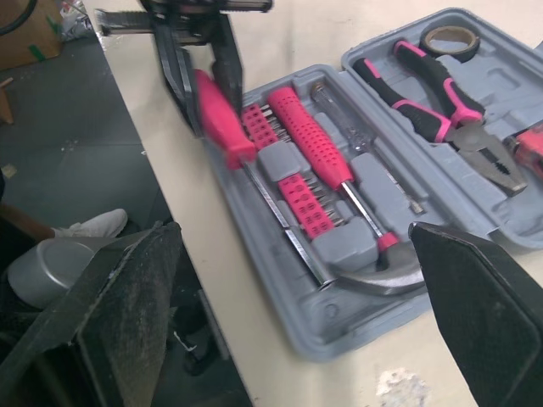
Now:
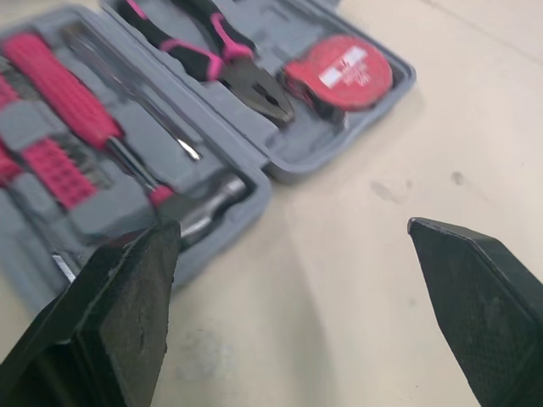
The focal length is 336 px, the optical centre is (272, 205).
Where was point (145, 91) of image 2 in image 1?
[377, 143]
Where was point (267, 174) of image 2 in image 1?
[488, 240]
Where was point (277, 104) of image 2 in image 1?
[507, 174]
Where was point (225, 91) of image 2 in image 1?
[453, 154]
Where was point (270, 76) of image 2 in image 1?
[499, 143]
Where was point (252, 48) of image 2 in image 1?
[482, 113]
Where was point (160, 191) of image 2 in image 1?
[387, 237]
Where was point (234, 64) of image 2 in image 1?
[463, 128]
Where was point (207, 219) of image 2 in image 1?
hidden
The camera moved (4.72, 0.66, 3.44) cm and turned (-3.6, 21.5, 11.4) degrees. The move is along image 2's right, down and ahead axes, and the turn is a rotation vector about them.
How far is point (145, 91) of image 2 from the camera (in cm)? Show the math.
Same point in image 1: (377, 143)
Lens distortion: small
With the camera's turn undone = (377, 143) rotated by (3.6, -21.5, -11.4) degrees = (233, 117)
Disparity in x = 233 - 145 = 88 px
Pixels from centre = 233 - 272 = -39 px
Depth = (focal length * move right - pixels from centre * move ahead) / disparity = (336 * 4.72 - (-39) * 3.44) / 88 = (1585.92 - (-134.16)) / 88 = 1720.08 / 88 = 19.5 cm
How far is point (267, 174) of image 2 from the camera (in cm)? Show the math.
Same point in image 1: (488, 240)
Lens distortion: small
With the camera's turn undone = (488, 240) rotated by (3.6, -21.5, -11.4) degrees = (339, 190)
Disparity in x = 339 - 267 = 72 px
Pixels from centre = 339 - 272 = 67 px
Depth = (focal length * move right - pixels from centre * move ahead) / disparity = (336 * 4.72 - 67 * 3.44) / 72 = (1585.92 - 230.48) / 72 = 1355.44 / 72 = 18.8 cm
